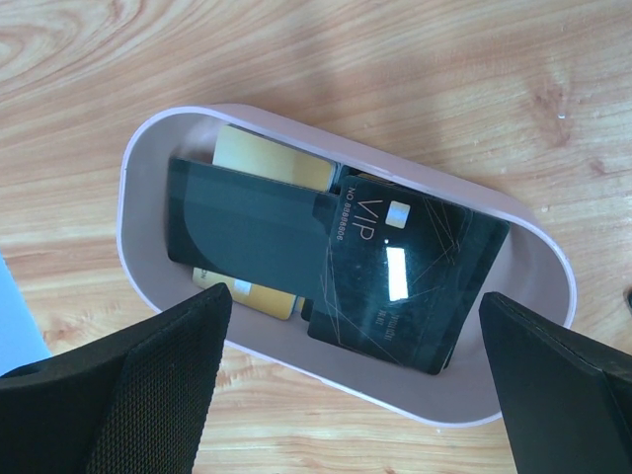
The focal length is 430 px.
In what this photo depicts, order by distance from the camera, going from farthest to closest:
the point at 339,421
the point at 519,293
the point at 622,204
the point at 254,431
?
the point at 254,431
the point at 339,421
the point at 519,293
the point at 622,204

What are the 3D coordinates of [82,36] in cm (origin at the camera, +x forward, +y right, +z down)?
(21.9, -11.3, -9.8)

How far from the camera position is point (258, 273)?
215 mm

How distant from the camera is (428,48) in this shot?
174 millimetres

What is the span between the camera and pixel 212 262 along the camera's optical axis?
221 millimetres

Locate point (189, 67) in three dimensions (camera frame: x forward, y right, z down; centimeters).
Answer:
(20.8, -5.9, -8.0)

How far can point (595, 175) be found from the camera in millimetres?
169

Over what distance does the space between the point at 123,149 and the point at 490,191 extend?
0.610ft

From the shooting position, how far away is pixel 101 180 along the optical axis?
245 millimetres

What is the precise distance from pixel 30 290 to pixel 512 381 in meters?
0.297

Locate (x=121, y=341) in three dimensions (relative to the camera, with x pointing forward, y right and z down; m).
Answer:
(0.099, -0.043, 0.023)

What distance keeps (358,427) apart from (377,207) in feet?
0.469

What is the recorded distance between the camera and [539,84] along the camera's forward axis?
16.5 cm

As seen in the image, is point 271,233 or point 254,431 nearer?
point 271,233

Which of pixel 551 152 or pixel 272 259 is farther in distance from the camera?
pixel 272 259

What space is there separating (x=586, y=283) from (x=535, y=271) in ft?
0.078

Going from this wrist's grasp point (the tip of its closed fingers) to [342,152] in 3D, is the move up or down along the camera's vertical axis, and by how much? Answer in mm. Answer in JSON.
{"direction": "up", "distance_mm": 52}

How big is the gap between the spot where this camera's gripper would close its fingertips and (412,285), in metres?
0.053

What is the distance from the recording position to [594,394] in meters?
0.073

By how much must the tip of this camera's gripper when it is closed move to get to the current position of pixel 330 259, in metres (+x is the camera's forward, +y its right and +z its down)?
(0.051, -0.007, -0.010)

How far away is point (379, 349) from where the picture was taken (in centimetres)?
20.8

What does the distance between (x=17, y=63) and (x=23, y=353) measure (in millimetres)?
194

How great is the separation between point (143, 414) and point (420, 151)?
14.7cm

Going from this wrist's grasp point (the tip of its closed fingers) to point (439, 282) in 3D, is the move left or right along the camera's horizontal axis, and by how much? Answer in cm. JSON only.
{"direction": "right", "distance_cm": 4.2}

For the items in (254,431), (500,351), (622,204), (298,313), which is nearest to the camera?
(500,351)

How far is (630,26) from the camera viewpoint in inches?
5.88

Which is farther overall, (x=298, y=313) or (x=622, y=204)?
(x=298, y=313)
